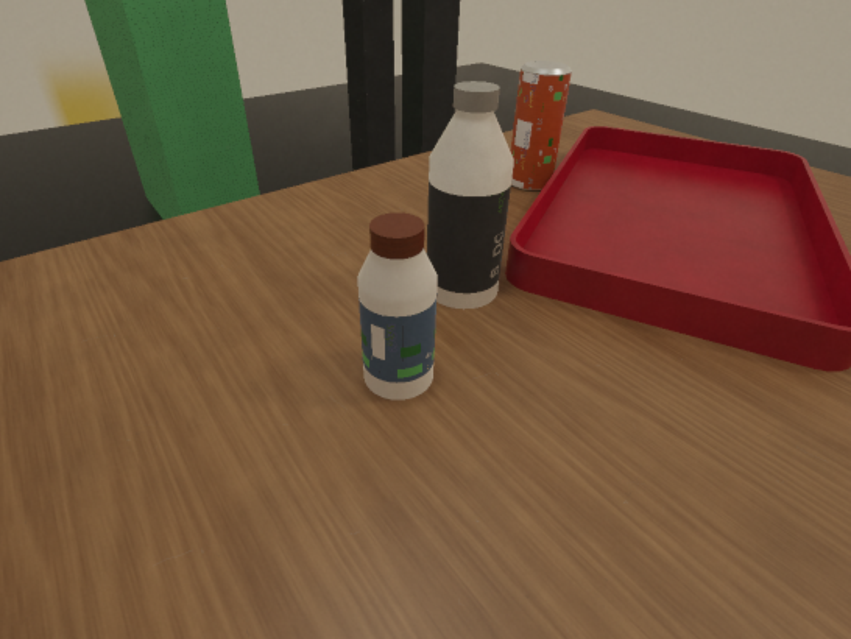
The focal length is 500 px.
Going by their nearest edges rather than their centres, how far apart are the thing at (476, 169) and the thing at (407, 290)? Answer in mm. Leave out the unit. 61
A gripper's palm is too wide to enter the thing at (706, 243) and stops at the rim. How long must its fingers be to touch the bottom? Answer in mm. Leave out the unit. 30
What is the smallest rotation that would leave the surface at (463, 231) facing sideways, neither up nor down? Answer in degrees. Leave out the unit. 0
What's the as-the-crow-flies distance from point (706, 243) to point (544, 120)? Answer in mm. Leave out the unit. 203
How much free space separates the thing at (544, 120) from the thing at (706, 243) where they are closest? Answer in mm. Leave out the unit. 7
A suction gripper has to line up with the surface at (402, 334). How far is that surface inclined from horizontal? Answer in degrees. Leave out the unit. 90
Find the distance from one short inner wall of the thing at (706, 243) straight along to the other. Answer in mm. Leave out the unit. 375
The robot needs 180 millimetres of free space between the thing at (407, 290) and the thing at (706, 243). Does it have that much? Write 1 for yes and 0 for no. 0
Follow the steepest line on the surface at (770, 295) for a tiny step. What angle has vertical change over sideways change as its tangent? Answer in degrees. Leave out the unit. 0
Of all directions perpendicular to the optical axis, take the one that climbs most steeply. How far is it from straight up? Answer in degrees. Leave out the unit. 38
